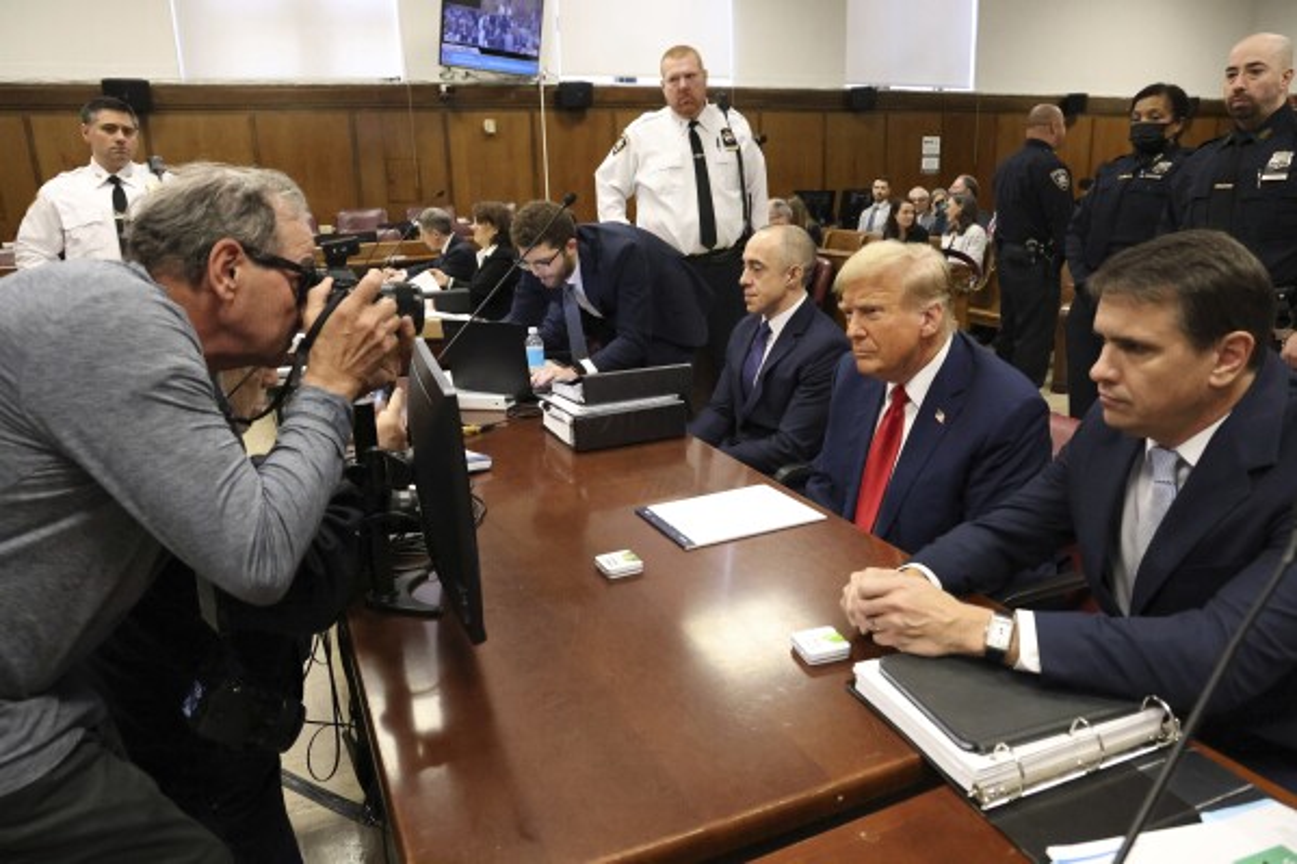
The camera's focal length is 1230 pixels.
Q: Can u tell how long the microphone at (x=507, y=273) is
Measure in feet.
A: 1.6
Q: Guess how far the microphone at (x=507, y=273) is from the lens. Measure in feet.
A: 9.5
